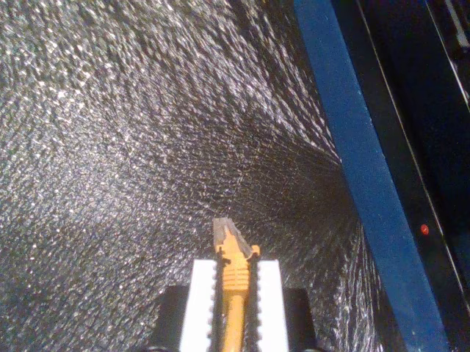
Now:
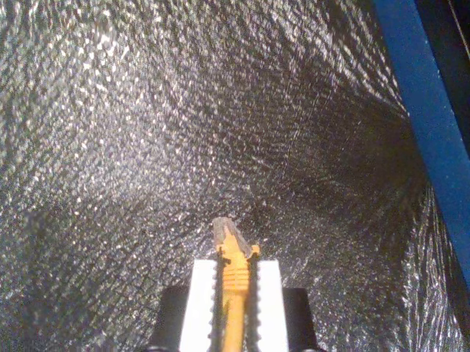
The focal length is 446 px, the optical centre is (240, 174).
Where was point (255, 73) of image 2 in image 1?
[201, 125]
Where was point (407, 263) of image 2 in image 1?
[339, 297]
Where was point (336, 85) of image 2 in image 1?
[276, 135]
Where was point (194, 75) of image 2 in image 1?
[146, 127]
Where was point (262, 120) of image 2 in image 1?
[208, 168]
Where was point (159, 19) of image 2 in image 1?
[113, 77]
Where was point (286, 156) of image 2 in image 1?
[229, 200]
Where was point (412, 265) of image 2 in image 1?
[343, 298]
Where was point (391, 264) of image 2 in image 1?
[325, 298]
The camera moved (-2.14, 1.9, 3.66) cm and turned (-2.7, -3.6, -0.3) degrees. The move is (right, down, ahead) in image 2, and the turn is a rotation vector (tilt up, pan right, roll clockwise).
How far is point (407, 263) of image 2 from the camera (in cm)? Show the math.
Same point in image 1: (339, 297)
Lens distortion: small
With the camera's turn undone = (339, 297) rotated by (2.7, 3.6, 0.3) degrees = (367, 277)
Disparity in x = 367 - 407 = -40 px
Pixels from centre = 367 - 240 = 127 px
Depth = (focal length * move right - pixels from centre * move ahead) / disparity = (446 * (-2.14) - 127 * 3.66) / (-40) = (-954.44 - 464.82) / (-40) = -1419.26 / (-40) = 35.5 cm
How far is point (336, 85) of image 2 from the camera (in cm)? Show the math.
Same point in image 1: (276, 135)
Lens distortion: small
With the camera's turn undone = (276, 135) rotated by (2.7, 3.6, 0.3) degrees = (305, 114)
Disparity in x = 305 - 336 = -31 px
Pixels from centre = 305 - 240 = 65 px
Depth = (focal length * move right - pixels from centre * move ahead) / disparity = (446 * (-2.14) - 65 * 3.66) / (-31) = (-954.44 - 237.9) / (-31) = -1192.34 / (-31) = 38.5 cm
